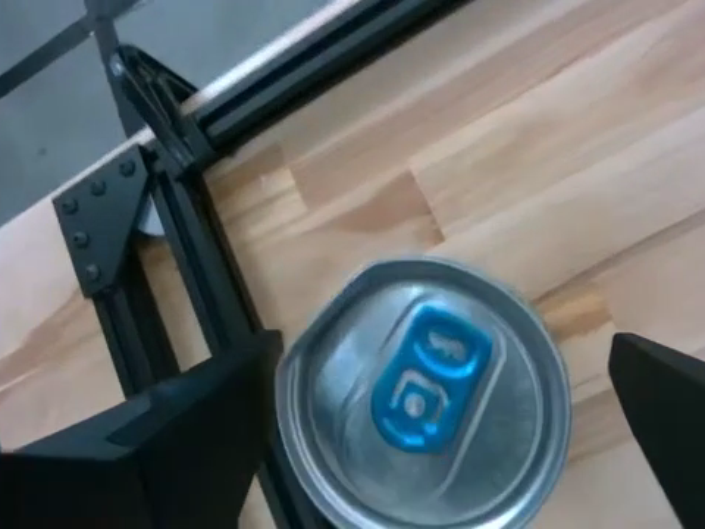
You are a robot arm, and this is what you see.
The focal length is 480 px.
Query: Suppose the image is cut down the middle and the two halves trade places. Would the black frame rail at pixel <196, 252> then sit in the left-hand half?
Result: No.
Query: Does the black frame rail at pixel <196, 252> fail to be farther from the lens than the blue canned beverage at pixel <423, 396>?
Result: No.
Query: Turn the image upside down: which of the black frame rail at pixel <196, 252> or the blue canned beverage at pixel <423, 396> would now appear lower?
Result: The black frame rail.
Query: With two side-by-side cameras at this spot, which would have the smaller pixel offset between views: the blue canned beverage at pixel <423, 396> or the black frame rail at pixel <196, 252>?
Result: The black frame rail.
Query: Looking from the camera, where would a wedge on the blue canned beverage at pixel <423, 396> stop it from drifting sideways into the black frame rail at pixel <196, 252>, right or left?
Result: Left.
